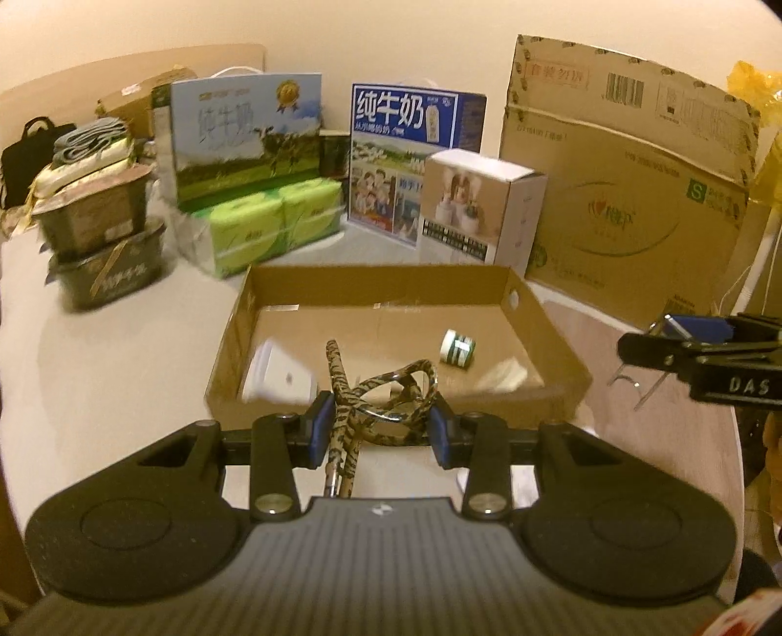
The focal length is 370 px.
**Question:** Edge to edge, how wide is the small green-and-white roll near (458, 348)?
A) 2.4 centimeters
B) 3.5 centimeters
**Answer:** B

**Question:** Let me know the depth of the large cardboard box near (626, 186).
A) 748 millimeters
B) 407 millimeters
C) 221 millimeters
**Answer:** B

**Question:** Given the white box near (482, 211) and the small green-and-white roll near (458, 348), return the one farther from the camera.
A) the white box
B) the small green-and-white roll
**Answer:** A

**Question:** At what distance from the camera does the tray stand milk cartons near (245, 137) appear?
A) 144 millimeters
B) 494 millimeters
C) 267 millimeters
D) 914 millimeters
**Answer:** B

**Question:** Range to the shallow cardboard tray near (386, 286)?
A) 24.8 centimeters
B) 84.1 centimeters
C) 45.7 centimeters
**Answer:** C

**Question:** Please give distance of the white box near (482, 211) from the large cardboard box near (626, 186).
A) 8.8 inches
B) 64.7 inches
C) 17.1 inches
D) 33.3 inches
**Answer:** A

